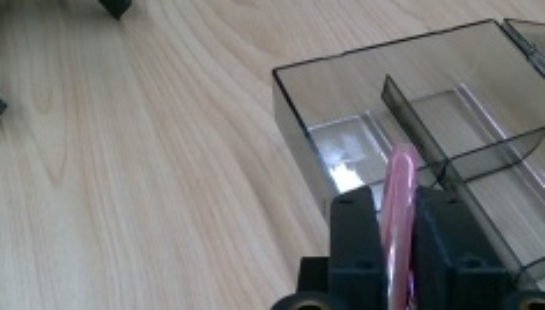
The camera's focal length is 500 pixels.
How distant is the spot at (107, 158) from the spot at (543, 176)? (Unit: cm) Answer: 22.1
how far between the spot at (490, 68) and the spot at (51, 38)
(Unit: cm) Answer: 25.5
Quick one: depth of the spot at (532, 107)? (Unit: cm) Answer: 25.1
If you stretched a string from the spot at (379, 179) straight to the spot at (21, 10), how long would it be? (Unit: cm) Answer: 24.2
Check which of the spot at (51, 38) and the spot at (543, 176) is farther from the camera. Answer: spot at (51, 38)
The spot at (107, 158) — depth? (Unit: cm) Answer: 26.2
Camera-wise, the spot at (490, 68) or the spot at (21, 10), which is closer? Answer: spot at (490, 68)
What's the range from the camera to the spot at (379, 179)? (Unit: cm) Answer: 24.7
